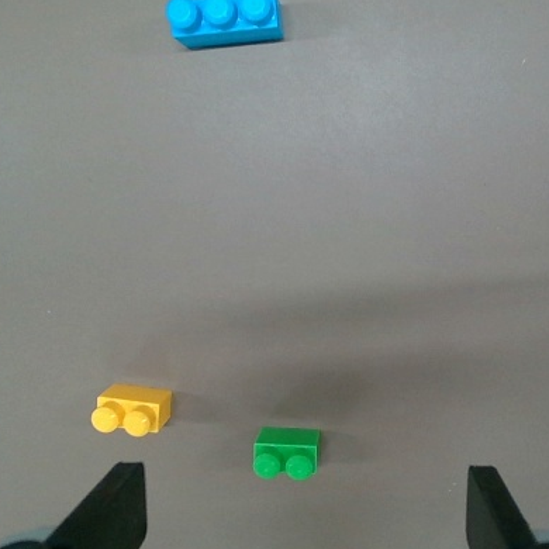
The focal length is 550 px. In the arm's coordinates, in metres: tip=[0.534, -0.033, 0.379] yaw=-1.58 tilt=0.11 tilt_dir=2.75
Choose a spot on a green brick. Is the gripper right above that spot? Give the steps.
Green brick: pixel (285, 451)
Going straight down, the gripper lands at: (349, 258)
Offset right in the image ≈ -0.066 m
Offset up in the image ≈ -0.186 m
Image right, in the arm's axes = (cos(yaw), sin(yaw)) = (cos(-1.58), sin(-1.58)) = (-0.009, -1.000)
Image up, in the arm's axes = (-sin(yaw), cos(yaw)) = (1.000, -0.009)
Move = offset right × image right + offset up × image up = -0.066 × (-0.009, -1.000) + (-0.186) × (1.000, -0.009) = (-0.185, 0.068) m
Goal = tip + move = (0.534, -0.033) + (-0.185, 0.068) = (0.349, 0.035) m
Distance to move = √((-0.185)² + 0.068²) = 0.197 m
Lined up (within 0.02 m)? 0.197 ≥ 0.02, so no
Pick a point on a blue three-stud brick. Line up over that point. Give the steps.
Blue three-stud brick: pixel (221, 19)
Going straight down, the gripper lands at: (349, 258)
Offset right in the image ≈ -0.104 m
Offset up in the image ≈ 0.216 m
Image right, in the arm's axes = (cos(yaw), sin(yaw)) = (cos(-1.58), sin(-1.58)) = (-0.009, -1.000)
Image up, in the arm's axes = (-sin(yaw), cos(yaw)) = (1.000, -0.009)
Move = offset right × image right + offset up × image up = -0.104 × (-0.009, -1.000) + 0.216 × (1.000, -0.009) = (0.217, 0.102) m
Goal = tip + move = (0.534, -0.033) + (0.217, 0.102) = (0.751, 0.069) m
Distance to move = √(0.217² + 0.102²) = 0.240 m
Lined up already (within 0.02 m)? 0.240 ≥ 0.02, so no
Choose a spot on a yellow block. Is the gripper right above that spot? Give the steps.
Yellow block: pixel (134, 408)
Going straight down, the gripper lands at: (349, 258)
Offset right in the image ≈ -0.213 m
Offset up in the image ≈ -0.138 m
Image right, in the arm's axes = (cos(yaw), sin(yaw)) = (cos(-1.58), sin(-1.58)) = (-0.009, -1.000)
Image up, in the arm's axes = (-sin(yaw), cos(yaw)) = (1.000, -0.009)
Move = offset right × image right + offset up × image up = -0.213 × (-0.009, -1.000) + (-0.138) × (1.000, -0.009) = (-0.136, 0.214) m
Goal = tip + move = (0.534, -0.033) + (-0.136, 0.214) = (0.398, 0.181) m
Distance to move = √((-0.136)² + 0.214²) = 0.254 m
Lined up (within 0.02 m)? 0.254 ≥ 0.02, so no
